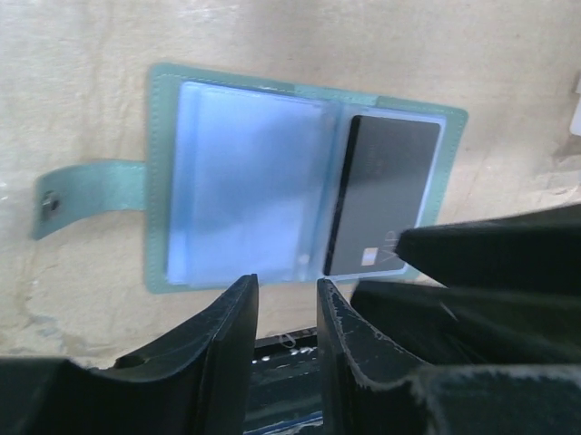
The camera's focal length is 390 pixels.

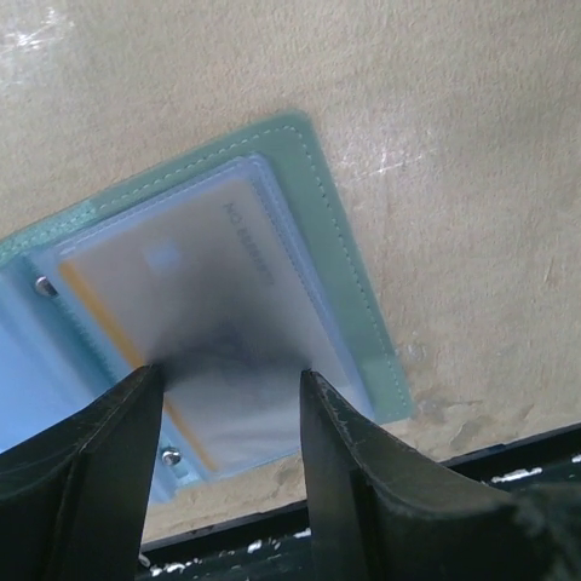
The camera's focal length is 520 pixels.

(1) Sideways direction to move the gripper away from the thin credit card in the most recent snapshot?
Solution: right
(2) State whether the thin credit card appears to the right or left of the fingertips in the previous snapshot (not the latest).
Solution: right
